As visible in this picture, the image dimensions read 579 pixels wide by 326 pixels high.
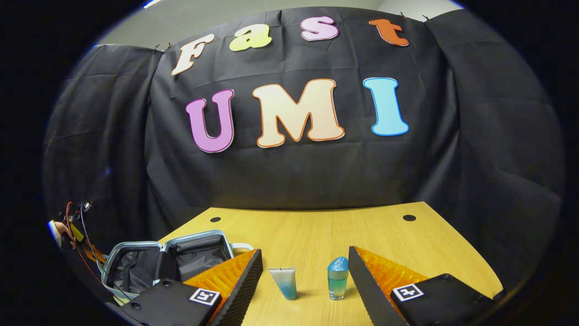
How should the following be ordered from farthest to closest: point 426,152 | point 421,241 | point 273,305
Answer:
point 426,152
point 421,241
point 273,305

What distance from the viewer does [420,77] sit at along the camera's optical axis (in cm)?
58.9

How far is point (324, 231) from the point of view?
1.936 ft

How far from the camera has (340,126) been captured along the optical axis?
0.706 meters

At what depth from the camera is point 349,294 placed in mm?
276

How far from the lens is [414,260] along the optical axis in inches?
12.50

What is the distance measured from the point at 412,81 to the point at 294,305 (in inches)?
41.11

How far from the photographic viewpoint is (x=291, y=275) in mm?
260

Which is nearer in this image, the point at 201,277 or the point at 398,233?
the point at 201,277

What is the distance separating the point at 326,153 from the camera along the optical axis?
2.396ft

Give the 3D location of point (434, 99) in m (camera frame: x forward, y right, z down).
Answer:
(0.579, 0.675, -0.370)

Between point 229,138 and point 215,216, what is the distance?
45.5cm

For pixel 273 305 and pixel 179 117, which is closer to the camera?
pixel 273 305

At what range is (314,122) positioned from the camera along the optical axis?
727mm

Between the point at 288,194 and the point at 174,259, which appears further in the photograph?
the point at 288,194

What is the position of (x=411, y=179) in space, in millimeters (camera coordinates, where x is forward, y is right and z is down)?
(660, 549, 74)

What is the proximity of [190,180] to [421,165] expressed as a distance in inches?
47.71

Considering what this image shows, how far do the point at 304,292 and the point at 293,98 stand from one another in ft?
2.612

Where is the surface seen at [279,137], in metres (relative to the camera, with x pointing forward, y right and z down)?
(0.760, -0.044, -0.124)

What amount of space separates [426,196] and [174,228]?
158.7 centimetres

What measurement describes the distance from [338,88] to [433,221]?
0.730 m

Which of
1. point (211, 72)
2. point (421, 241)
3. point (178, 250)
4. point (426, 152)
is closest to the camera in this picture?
point (421, 241)

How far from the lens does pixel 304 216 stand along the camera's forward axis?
0.735m
